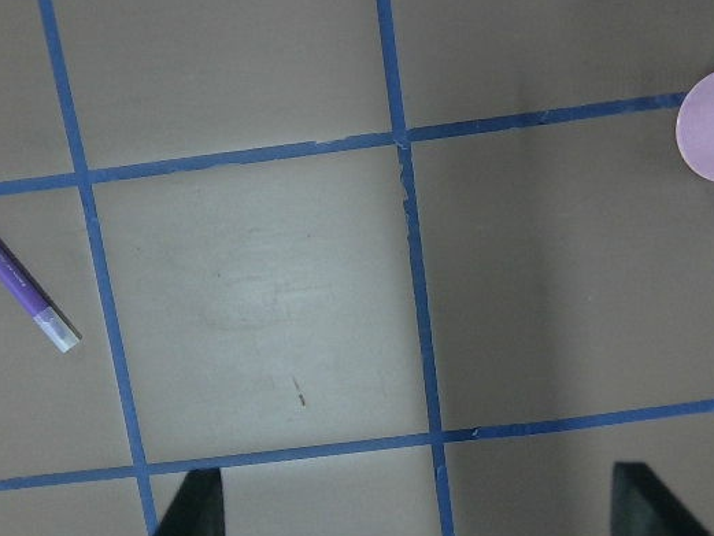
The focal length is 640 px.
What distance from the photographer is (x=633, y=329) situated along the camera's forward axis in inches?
19.17

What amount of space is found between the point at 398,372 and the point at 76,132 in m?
0.303

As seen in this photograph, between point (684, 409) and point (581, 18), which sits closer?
point (581, 18)

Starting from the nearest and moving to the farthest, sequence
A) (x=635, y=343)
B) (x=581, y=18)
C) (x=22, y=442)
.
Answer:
(x=581, y=18) < (x=635, y=343) < (x=22, y=442)

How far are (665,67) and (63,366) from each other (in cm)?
50.6

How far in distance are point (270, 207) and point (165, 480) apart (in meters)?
0.242

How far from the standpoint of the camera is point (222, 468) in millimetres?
522

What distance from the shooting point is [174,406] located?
51.2cm

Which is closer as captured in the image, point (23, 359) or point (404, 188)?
point (404, 188)

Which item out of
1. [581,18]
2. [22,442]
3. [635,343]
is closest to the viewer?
[581,18]

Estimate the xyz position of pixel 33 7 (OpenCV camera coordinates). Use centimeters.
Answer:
(-23.2, -18.7, 45.2)

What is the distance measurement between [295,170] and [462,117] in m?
0.129

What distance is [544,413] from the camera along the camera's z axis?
1.652 feet

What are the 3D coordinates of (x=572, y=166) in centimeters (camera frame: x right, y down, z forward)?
(15.8, -7.4, 46.3)

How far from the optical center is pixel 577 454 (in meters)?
0.510

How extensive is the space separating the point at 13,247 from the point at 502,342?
0.383 meters

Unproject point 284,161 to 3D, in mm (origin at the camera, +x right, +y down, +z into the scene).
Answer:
(-54, -79, 469)

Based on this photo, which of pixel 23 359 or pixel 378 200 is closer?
pixel 378 200

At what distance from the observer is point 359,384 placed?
0.503 m

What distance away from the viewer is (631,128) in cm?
45.6

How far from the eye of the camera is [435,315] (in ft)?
1.608

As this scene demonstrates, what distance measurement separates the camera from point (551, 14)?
1.450 ft

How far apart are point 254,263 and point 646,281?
0.298 meters
